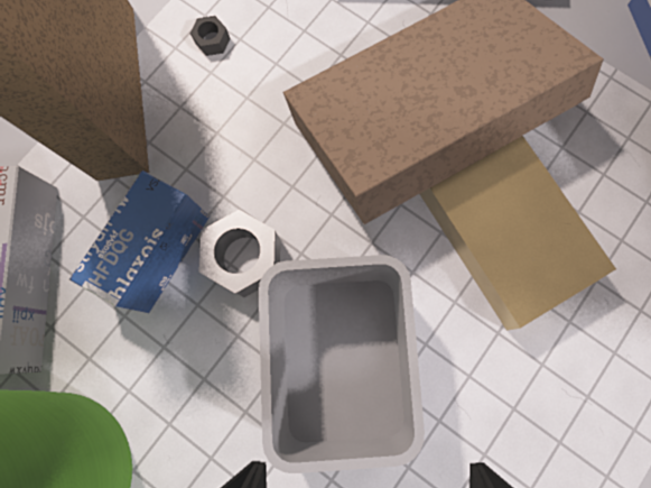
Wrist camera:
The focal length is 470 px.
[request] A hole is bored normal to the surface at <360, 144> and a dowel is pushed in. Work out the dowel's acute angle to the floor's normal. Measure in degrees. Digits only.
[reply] 18
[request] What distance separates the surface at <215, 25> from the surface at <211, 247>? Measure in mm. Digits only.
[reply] 142
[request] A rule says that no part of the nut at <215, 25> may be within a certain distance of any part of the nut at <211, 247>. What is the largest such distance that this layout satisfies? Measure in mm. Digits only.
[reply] 109
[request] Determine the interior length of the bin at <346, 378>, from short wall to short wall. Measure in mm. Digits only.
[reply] 82
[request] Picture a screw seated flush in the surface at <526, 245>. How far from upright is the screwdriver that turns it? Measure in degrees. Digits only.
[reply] 0
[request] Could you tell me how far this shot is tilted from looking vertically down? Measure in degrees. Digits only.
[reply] 14
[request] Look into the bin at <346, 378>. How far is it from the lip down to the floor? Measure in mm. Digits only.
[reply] 48
